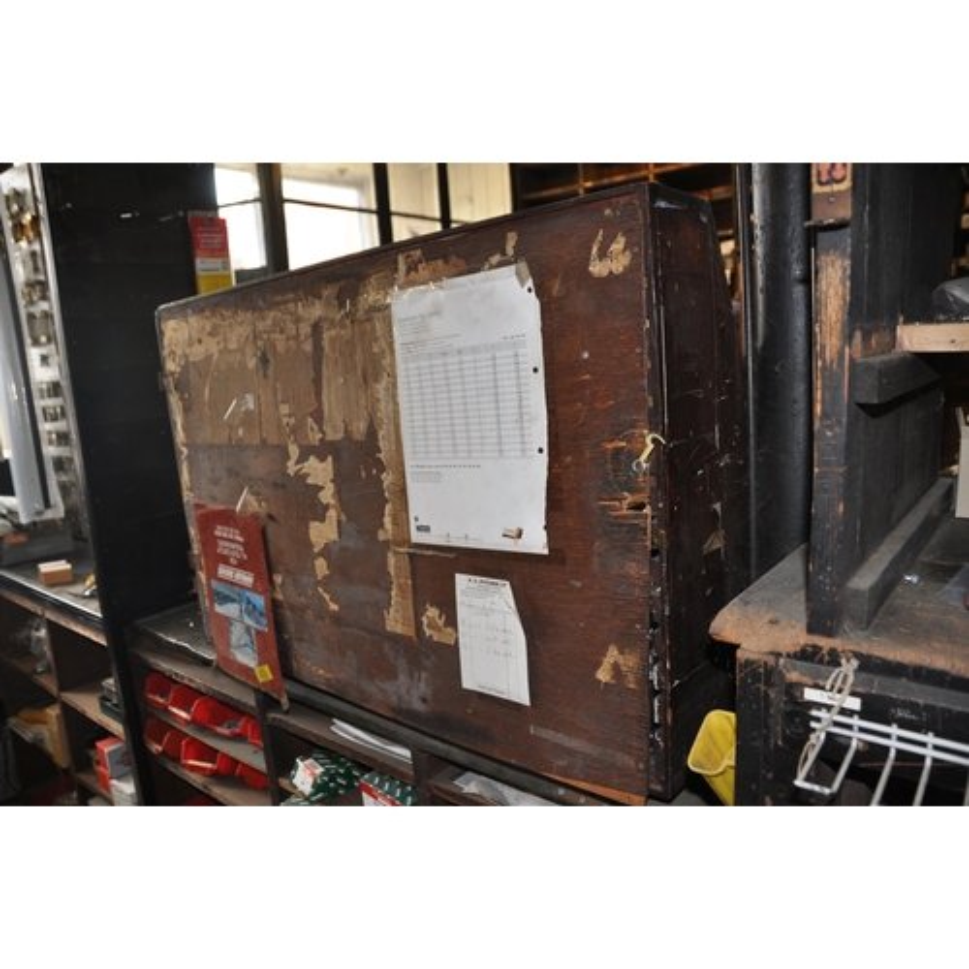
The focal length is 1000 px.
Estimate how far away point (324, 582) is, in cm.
131.2
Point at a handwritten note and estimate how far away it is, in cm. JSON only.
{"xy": [491, 638], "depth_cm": 109.6}
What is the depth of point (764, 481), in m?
1.193
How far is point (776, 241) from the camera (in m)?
1.159
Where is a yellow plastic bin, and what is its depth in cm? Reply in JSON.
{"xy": [716, 752], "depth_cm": 102.1}
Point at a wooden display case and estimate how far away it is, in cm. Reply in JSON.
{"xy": [605, 481], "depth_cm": 96.9}
